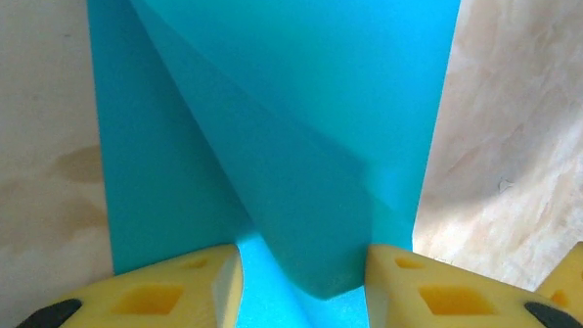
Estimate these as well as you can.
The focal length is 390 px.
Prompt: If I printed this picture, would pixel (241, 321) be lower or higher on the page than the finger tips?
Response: lower

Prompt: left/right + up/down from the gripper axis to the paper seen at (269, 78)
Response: left 0.3 in / up 1.7 in

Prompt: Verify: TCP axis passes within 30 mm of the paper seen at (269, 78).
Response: no

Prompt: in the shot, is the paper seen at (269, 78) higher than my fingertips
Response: yes

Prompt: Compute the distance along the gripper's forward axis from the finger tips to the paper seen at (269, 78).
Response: about 0.3 in

